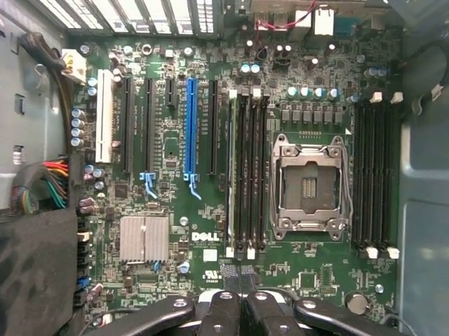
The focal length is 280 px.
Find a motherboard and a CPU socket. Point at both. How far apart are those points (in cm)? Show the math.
Motherboard: at (222, 147), depth ≈ 27.1 cm
CPU socket: at (307, 175), depth ≈ 27.0 cm
Offset across the image ≈ 8.8 cm
Depth offset = 27.1 − 27.0 = 0.1 cm
Straight-line distance = √(offset across the image² + depth offset²) = √(8.8² + 0.1²) = 8.8 cm
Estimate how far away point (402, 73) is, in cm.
27.3
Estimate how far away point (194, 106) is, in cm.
26.0
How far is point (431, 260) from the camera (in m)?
0.23
